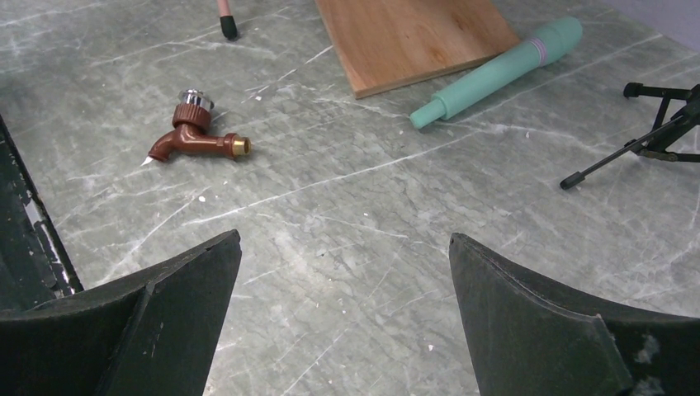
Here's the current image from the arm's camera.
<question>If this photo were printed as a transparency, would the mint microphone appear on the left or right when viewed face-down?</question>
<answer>Left</answer>
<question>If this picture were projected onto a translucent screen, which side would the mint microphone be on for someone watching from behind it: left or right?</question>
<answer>Left</answer>
